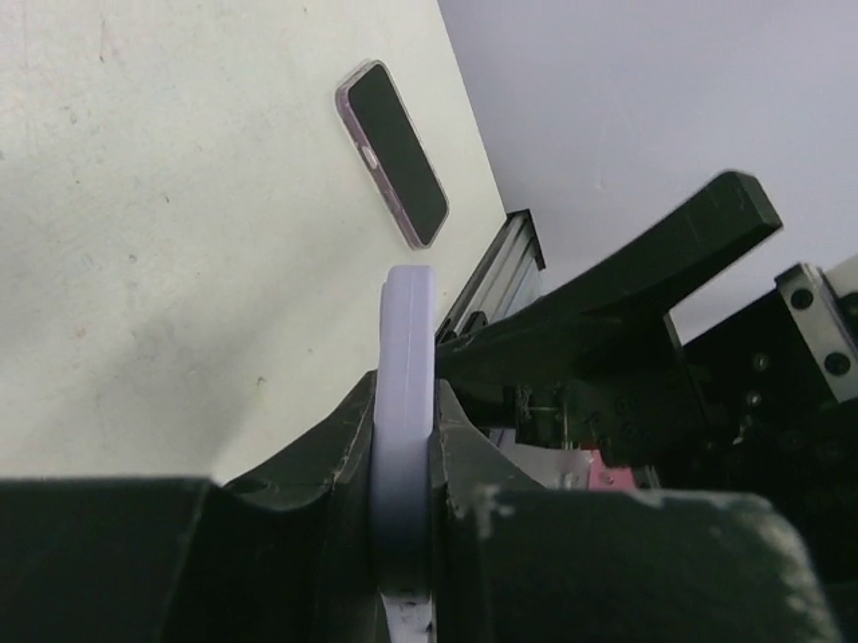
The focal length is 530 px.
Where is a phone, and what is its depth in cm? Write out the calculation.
Position in the image: (370, 107)
Edges: (355, 73), (432, 242)
Apparent size = sqrt((432 - 355)^2 + (242 - 73)^2) = 186 px
Physical size ≈ 15.1 cm
Distance = focal length * physical size / apparent size = 530 * 15.1 / 186 = 43.0 cm
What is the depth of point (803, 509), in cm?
13.5
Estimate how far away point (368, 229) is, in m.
0.414
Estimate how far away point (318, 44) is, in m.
0.375
